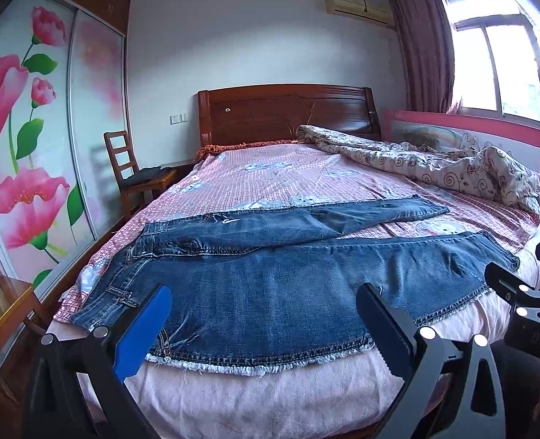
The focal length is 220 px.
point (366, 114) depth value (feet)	8
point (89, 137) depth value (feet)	4
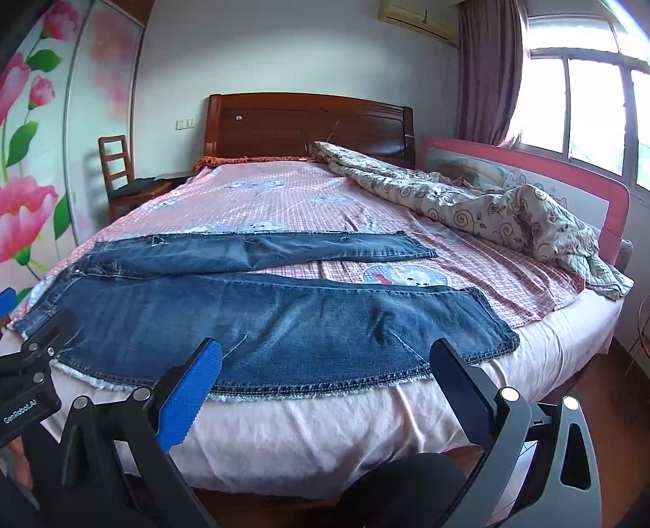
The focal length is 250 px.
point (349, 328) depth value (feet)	1
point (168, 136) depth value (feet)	6
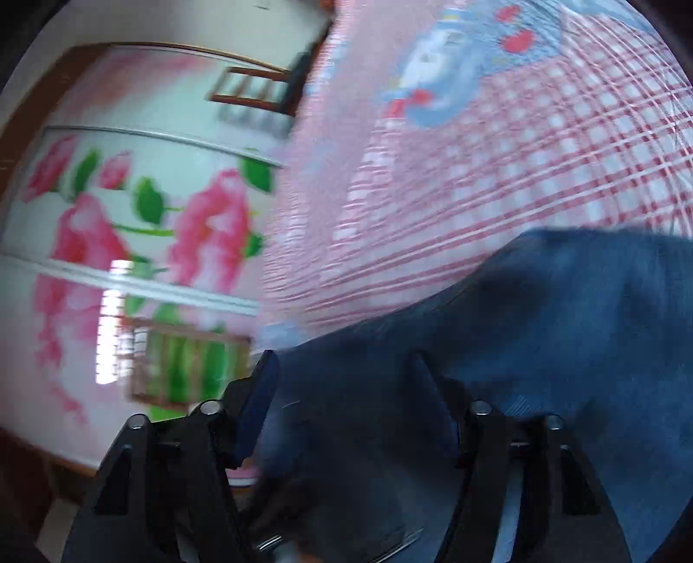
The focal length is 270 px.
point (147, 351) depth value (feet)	3
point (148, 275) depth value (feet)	4
